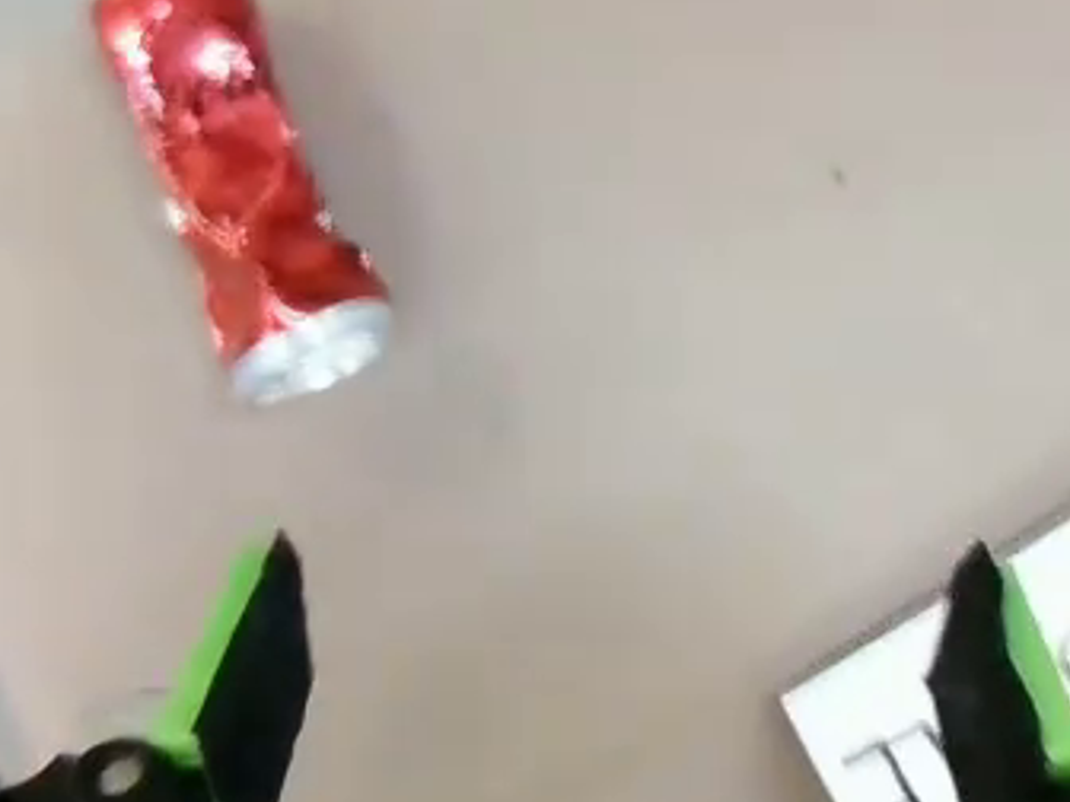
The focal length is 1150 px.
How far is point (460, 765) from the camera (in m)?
0.334
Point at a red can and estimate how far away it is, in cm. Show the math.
Position in the image: (230, 208)
Endpoints: (166, 201), (300, 142)
Size in pixels = sqrt((300 - 166)^2 + (201 - 142)^2) = 146 px
Actual size ≈ 4.2 cm
Depth = focal length * actual size / size in pixels = 1150 * 4.2 / 146 = 33.1 cm
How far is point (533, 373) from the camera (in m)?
0.349
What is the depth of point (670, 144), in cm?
35.9
